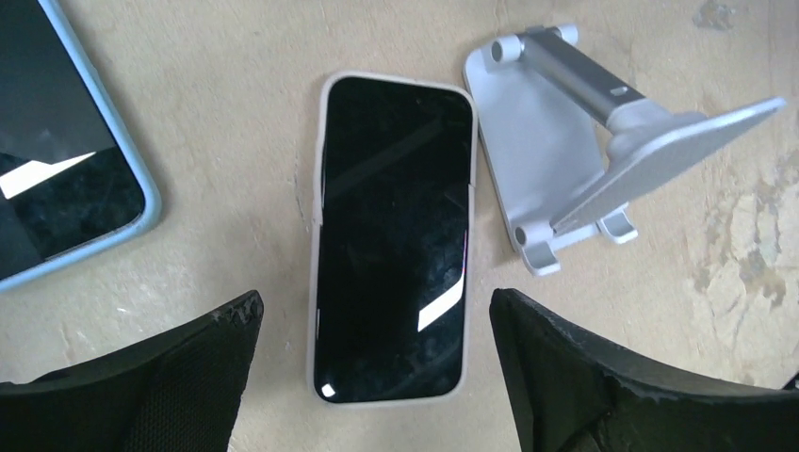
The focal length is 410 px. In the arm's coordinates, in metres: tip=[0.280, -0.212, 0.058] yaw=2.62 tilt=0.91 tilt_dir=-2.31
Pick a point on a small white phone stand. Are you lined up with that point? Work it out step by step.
Small white phone stand: at (578, 204)
Spot straight below the gripper: (365, 288)
Error right in the picture ≈ 0.075 m
Error up in the picture ≈ 0.035 m
Picture right, in the arm's axes = (cos(yaw), sin(yaw)) = (cos(2.62), sin(2.62)) = (-0.867, 0.498)
Picture up, in the arm's axes = (-sin(yaw), cos(yaw)) = (-0.498, -0.867)
Move = error right × picture right + error up × picture up = 0.075 × (-0.867, 0.498) + 0.035 × (-0.498, -0.867) = (-0.082, 0.007) m
Target = tip + move = (0.280, -0.212) + (-0.082, 0.007) = (0.198, -0.205) m
Length of the move = √((-0.082)² + 0.007²) = 0.082 m
Lined up (within 0.02 m)? 0.082 ≥ 0.02, so no
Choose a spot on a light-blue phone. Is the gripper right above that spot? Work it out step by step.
Light-blue phone: at (81, 198)
Spot straight below the gripper: (365, 288)
Error right in the picture ≈ -0.110 m
Error up in the picture ≈ 0.036 m
Picture right, in the arm's axes = (cos(yaw), sin(yaw)) = (cos(2.62), sin(2.62)) = (-0.867, 0.498)
Picture up, in the arm's axes = (-sin(yaw), cos(yaw)) = (-0.498, -0.867)
Move = error right × picture right + error up × picture up = -0.110 × (-0.867, 0.498) + 0.036 × (-0.498, -0.867) = (0.077, -0.086) m
Target = tip + move = (0.280, -0.212) + (0.077, -0.086) = (0.357, -0.298) m
Length of the move = √(0.077² + (-0.086)²) = 0.115 m
Lined up (within 0.02 m)? 0.115 ≥ 0.02, so no
